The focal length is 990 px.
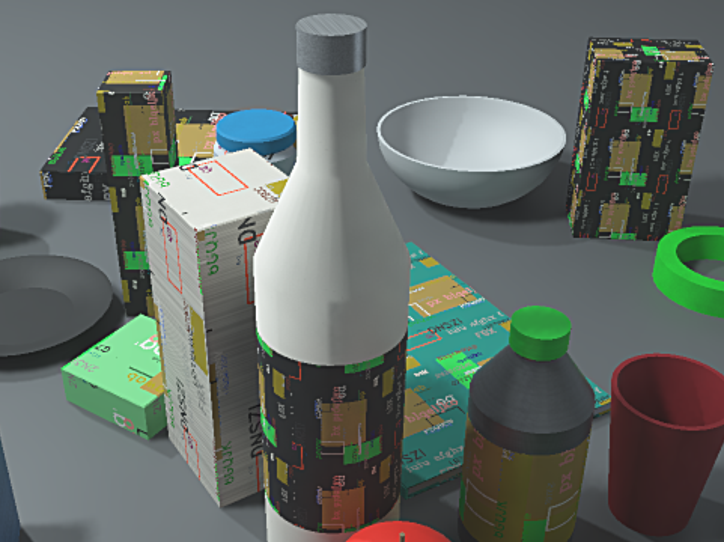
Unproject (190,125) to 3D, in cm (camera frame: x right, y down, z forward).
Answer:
(-17.5, -14.8, 100.6)

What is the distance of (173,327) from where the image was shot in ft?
1.864

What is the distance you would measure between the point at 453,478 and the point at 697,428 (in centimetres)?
15.6

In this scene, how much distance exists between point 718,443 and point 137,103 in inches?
16.63

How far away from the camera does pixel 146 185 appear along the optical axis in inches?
21.19

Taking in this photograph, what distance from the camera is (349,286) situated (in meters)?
0.447

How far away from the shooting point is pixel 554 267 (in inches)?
32.86

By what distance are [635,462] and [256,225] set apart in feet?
0.809

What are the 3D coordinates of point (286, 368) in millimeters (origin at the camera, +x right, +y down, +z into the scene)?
(-36, 46, 474)

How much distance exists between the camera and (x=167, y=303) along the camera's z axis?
1.854ft

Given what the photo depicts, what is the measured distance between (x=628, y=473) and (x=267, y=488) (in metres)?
0.202

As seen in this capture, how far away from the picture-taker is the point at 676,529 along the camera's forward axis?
1.899 feet

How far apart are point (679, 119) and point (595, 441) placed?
1.002ft

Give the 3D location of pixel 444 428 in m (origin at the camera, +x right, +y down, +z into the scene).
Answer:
(0.053, 0.101, 0.643)

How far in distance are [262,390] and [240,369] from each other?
50 millimetres

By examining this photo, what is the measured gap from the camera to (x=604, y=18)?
4.650ft

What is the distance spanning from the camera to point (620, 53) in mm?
807

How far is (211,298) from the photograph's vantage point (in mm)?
516
